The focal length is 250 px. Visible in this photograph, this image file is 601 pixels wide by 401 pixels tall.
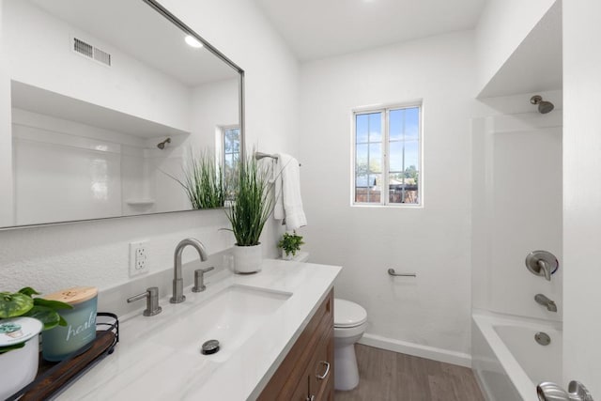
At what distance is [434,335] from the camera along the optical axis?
198 cm

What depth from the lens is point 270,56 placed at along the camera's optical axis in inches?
72.8

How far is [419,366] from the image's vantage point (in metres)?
1.89

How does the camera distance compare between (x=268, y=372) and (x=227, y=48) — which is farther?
(x=227, y=48)

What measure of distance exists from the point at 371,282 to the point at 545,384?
158cm

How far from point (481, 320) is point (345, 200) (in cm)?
135

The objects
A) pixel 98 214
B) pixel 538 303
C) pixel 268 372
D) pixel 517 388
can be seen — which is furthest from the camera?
pixel 538 303

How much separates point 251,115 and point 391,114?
1313mm

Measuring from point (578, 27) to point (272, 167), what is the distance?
149cm

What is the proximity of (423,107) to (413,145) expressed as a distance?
31 cm

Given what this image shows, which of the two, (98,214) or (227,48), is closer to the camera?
(98,214)

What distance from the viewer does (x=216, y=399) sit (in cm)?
50

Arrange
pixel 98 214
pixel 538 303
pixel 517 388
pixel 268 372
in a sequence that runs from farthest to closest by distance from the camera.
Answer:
pixel 538 303
pixel 517 388
pixel 98 214
pixel 268 372

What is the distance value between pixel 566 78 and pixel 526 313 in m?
1.78

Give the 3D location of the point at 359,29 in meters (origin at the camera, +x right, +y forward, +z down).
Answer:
(0.45, 1.90, -1.32)

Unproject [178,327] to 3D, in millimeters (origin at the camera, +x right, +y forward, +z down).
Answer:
(-425, 860, 443)

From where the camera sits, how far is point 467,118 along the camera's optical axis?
188 centimetres

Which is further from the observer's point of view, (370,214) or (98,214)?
(370,214)

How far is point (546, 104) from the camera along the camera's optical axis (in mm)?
1697

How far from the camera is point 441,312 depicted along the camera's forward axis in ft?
6.43

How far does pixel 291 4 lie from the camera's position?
1.68 meters

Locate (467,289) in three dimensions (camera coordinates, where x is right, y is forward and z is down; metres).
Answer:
(1.29, 1.90, 0.69)

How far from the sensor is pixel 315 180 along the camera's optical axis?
2.33m
